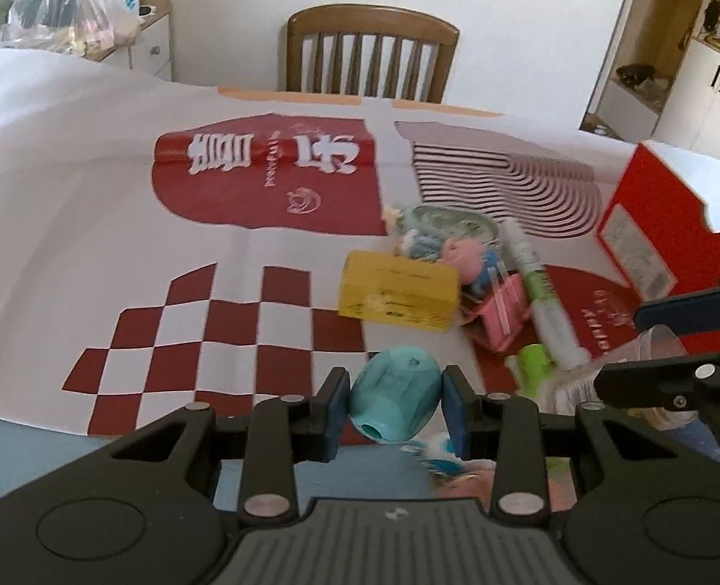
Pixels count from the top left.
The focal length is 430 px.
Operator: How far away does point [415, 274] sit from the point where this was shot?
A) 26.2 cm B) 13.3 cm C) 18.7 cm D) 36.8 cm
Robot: A
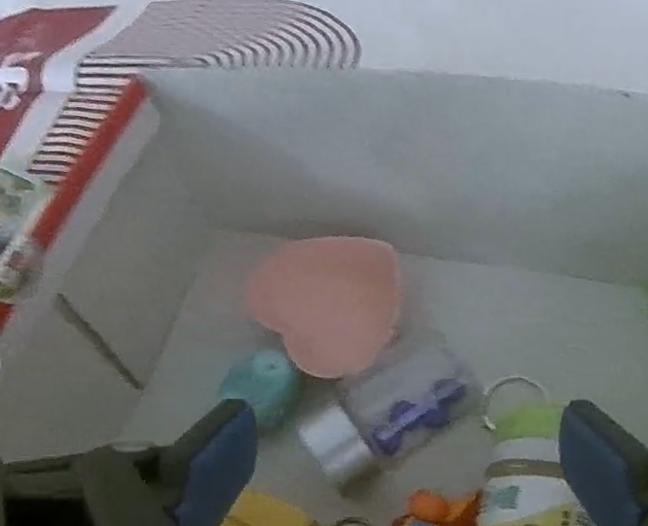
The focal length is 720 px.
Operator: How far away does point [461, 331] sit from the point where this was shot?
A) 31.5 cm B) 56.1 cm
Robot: A
